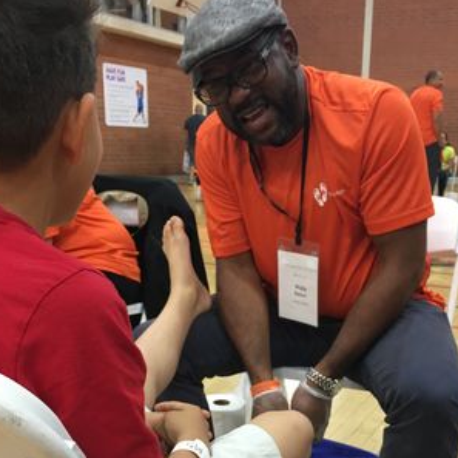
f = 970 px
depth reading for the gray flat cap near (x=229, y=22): 1.8 m
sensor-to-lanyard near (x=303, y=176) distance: 2.0 m
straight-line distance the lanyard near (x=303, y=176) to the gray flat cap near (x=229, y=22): 0.4 m
